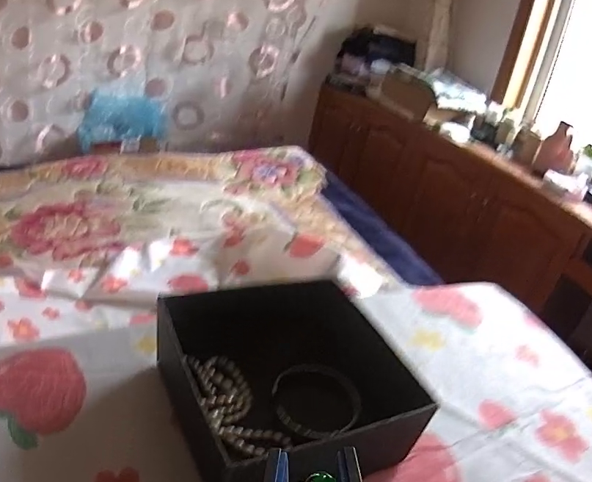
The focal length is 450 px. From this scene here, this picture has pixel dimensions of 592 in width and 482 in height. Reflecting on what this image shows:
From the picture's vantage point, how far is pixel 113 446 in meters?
0.224

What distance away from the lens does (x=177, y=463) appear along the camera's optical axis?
8.80 inches

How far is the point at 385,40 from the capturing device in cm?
204.4

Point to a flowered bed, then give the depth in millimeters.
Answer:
(79, 217), 1005 millimeters

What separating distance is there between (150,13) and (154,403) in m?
1.917

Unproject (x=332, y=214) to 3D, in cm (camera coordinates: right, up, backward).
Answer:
(10.2, 7.7, -127.1)

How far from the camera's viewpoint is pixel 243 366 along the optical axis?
0.299 meters

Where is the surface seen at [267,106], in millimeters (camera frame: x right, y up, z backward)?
(-141, 669, -2170)

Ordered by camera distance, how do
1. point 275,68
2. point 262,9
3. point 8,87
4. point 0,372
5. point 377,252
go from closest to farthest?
point 0,372 → point 377,252 → point 8,87 → point 262,9 → point 275,68

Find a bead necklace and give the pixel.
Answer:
(226, 401)

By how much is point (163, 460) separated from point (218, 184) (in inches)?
44.21

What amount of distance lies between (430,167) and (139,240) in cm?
117.2

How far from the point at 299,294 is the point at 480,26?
2095mm

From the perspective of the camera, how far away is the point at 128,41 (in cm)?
174.9

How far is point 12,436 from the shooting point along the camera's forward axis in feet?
0.689

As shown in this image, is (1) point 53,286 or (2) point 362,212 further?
(2) point 362,212

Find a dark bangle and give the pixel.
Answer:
(318, 397)

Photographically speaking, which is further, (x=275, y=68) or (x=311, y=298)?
(x=275, y=68)

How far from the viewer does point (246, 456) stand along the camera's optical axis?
0.770 feet

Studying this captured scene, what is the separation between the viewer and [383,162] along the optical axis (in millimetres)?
1931
